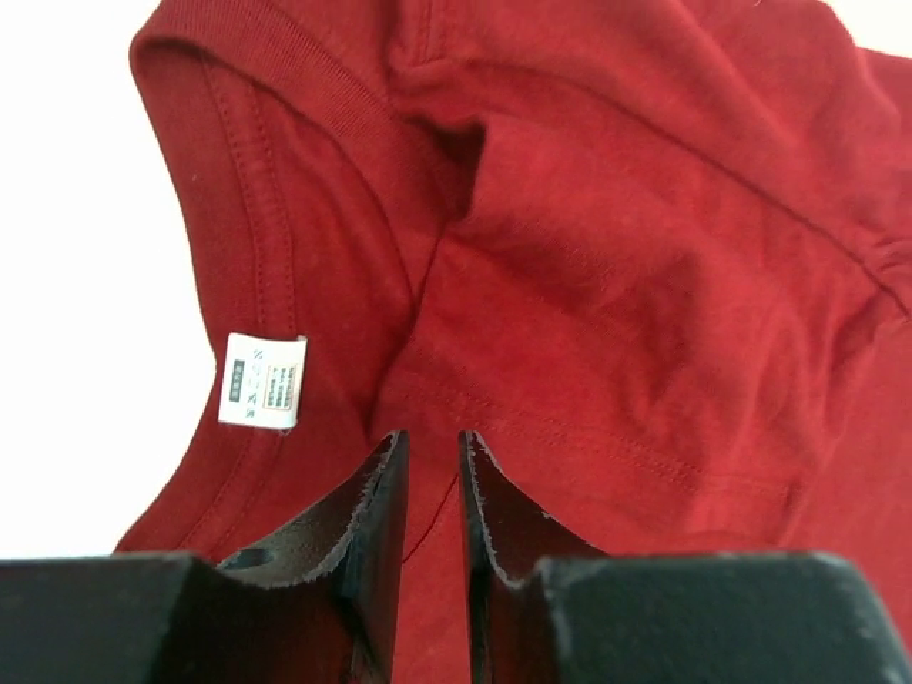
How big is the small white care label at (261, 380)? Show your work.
Actual span: about 2.5 cm
Edges: (256, 426), (267, 340)
Span in pixels = sqrt((267 - 256)^2 + (426 - 340)^2) = 87 px
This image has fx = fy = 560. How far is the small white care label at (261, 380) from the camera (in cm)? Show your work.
Distance from the camera = focal length * actual span / span in pixels = 560 * 2.5 / 87 = 16.1 cm
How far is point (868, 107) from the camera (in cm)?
20.2
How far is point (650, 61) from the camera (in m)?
0.164
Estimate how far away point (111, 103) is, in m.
0.141
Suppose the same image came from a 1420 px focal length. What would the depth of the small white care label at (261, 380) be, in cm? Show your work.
Distance from the camera = focal length * actual span / span in pixels = 1420 * 2.5 / 87 = 40.8 cm
